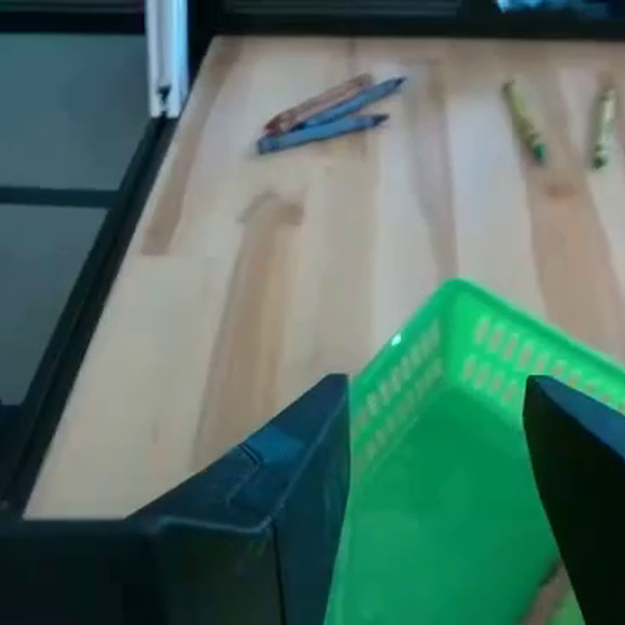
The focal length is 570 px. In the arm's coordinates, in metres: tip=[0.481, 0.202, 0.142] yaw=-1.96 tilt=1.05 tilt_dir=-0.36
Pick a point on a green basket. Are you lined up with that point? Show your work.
Green basket: at (445, 558)
Where the gripper would land, going straight down: (436, 589)
Error right in the image ≈ 0.004 m
Error up in the image ≈ 0.011 m
Image right, in the arm's axes = (cos(yaw), sin(yaw)) = (cos(-1.96), sin(-1.96)) = (-0.379, -0.925)
Image up, in the arm's axes = (-sin(yaw), cos(yaw)) = (0.925, -0.379)
Move = error right × image right + error up × image up = 0.004 × (-0.379, -0.925) + 0.011 × (0.925, -0.379) = (0.009, -0.008) m
Goal = tip + move = (0.481, 0.202) + (0.009, -0.008) = (0.490, 0.194) m
Length of the move = √(0.009² + (-0.008)²) = 0.012 m
Lined up (within 0.02 m)? 0.012 < 0.02, so yes
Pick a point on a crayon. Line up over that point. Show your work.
Crayon: at (315, 132)
Where the gripper would land, going straight down: (436, 589)
Error right in the image ≈ -0.069 m
Error up in the image ≈ 0.274 m
Image right, in the arm's axes = (cos(yaw), sin(yaw)) = (cos(-1.96), sin(-1.96)) = (-0.379, -0.925)
Image up, in the arm's axes = (-sin(yaw), cos(yaw)) = (0.925, -0.379)
Move = error right × image right + error up × image up = -0.069 × (-0.379, -0.925) + 0.274 × (0.925, -0.379) = (0.280, -0.040) m
Goal = tip + move = (0.481, 0.202) + (0.280, -0.040) = (0.761, 0.162) m
Length of the move = √(0.280² + (-0.040)²) = 0.283 m
Lined up before the move (within 0.02 m)? 0.283 ≥ 0.02, so no
